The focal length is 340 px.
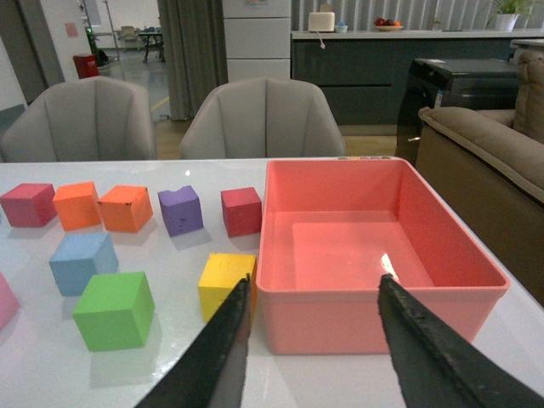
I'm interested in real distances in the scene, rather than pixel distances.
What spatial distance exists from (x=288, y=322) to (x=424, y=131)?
67.15 inches

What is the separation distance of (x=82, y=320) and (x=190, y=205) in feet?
0.833

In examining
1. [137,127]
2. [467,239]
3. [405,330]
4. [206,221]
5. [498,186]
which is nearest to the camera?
[405,330]

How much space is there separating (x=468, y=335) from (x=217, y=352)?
38.2cm

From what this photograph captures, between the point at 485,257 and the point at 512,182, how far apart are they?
0.957m

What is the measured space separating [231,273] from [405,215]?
33.6 centimetres

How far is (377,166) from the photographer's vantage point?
0.603m

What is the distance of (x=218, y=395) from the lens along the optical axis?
68mm

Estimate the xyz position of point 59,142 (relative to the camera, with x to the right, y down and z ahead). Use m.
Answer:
(-0.683, -0.211, 1.078)

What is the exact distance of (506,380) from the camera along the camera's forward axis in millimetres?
61

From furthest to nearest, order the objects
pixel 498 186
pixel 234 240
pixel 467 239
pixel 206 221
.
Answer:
pixel 498 186, pixel 206 221, pixel 234 240, pixel 467 239

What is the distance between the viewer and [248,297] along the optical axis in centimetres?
9.5

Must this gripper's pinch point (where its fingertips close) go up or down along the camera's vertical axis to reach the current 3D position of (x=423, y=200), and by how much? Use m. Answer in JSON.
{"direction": "up", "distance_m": 0.035}

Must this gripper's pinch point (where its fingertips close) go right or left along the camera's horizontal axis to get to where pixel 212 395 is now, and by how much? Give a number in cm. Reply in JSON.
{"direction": "left", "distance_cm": 1.9}

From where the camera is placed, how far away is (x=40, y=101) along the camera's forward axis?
40.72 inches

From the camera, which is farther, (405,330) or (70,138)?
(70,138)

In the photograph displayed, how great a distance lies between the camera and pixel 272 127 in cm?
107.8

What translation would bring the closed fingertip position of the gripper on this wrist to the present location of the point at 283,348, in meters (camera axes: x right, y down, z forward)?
(0.004, 0.132, 0.272)

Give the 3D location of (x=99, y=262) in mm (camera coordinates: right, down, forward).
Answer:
(-233, 73, 455)

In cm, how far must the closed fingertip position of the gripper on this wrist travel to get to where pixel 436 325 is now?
3.8

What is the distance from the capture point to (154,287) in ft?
1.571

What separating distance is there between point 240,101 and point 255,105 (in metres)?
0.047

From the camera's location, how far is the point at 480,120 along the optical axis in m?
1.394

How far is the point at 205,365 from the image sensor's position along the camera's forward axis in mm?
66

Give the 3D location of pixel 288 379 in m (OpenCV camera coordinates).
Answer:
(0.017, 0.182, 0.357)

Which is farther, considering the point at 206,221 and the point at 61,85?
the point at 61,85

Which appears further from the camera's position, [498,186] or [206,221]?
[498,186]
